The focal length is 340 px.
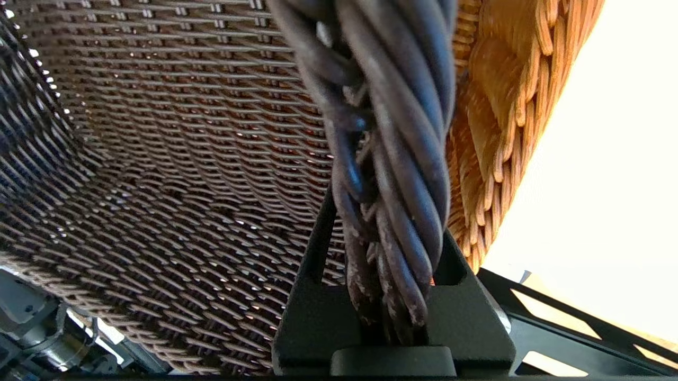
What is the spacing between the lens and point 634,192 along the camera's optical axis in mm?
245

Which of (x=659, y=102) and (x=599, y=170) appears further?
(x=599, y=170)

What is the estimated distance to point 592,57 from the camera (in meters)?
0.210

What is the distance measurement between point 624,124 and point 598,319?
19.1cm

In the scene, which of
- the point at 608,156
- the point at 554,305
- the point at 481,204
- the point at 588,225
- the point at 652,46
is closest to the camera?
the point at 481,204

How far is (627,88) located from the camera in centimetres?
21.2

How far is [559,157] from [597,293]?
0.467ft

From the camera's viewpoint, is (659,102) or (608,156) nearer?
(659,102)

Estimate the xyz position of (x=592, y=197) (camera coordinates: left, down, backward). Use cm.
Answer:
(-19.4, 0.3, -26.0)

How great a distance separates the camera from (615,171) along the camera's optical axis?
9.56 inches

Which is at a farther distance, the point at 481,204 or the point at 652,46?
the point at 652,46

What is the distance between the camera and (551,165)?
10.20 inches

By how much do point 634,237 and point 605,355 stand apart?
11.3 centimetres

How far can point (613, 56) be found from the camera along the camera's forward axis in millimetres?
206

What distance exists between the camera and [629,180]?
0.242m

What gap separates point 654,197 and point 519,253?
10.8 cm

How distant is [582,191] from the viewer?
26.0cm

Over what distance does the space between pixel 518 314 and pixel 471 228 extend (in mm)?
217

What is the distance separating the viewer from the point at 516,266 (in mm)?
326

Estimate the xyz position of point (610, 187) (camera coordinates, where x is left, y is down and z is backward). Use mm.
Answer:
(-200, -4, -250)

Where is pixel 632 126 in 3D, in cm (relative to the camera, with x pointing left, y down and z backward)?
(-19.2, -4.3, -22.3)

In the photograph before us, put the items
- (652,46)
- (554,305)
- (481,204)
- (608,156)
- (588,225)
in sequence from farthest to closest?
1. (554,305)
2. (588,225)
3. (608,156)
4. (652,46)
5. (481,204)

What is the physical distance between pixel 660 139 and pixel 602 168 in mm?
35
